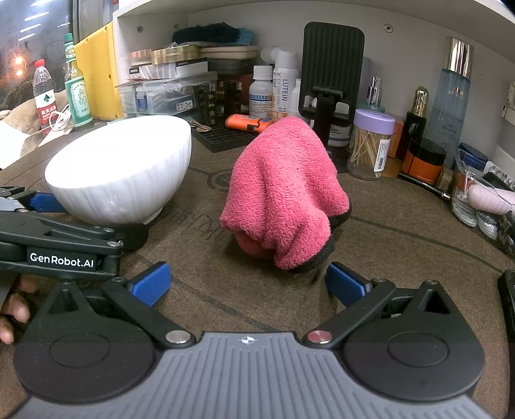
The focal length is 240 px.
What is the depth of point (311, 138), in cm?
13.3
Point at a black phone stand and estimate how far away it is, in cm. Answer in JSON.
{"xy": [328, 77], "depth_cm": 22.5}
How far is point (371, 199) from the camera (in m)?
0.22
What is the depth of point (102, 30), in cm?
30.4
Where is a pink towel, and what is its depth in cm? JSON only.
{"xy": [283, 193], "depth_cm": 12.3}
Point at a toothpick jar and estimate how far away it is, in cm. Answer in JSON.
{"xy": [369, 145], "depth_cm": 22.7}
